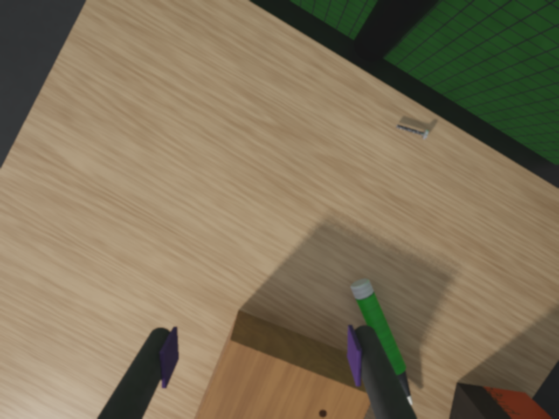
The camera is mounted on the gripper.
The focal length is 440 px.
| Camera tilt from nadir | 6° |
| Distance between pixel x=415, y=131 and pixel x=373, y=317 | 14.0 cm |
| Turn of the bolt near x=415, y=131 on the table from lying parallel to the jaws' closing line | 17° |
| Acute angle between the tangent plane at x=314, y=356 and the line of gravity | 0° |
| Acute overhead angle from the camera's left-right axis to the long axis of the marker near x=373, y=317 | 66° |
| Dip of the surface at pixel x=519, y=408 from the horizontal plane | 90° |
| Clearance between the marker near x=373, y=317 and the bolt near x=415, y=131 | 11.1 cm |
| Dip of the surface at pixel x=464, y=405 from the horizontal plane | 90° |
